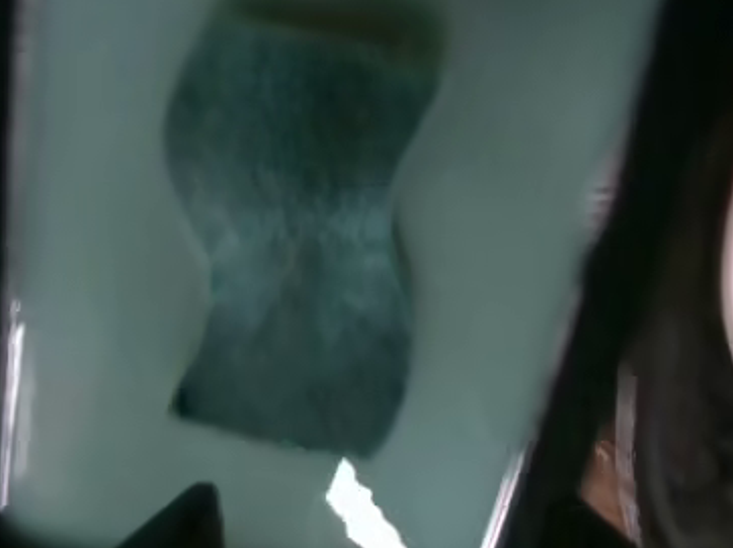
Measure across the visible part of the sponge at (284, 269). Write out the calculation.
Physical span ≈ 11.7 cm
Edges: (269, 440), (306, 31)
Apparent span = √((306 − 269)² + (440 − 31)²) = 411 px
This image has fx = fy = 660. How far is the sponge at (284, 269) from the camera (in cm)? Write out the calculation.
Distance = focal length × physical span ÷ apparent span = 660 × 11.7 ÷ 411 = 18.8 cm
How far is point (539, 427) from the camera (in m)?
0.222
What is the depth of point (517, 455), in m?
0.225
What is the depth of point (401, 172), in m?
0.194
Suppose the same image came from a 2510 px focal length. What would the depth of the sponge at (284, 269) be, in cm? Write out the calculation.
Distance = focal length × physical span ÷ apparent span = 2510 × 11.7 ÷ 411 = 71.5 cm
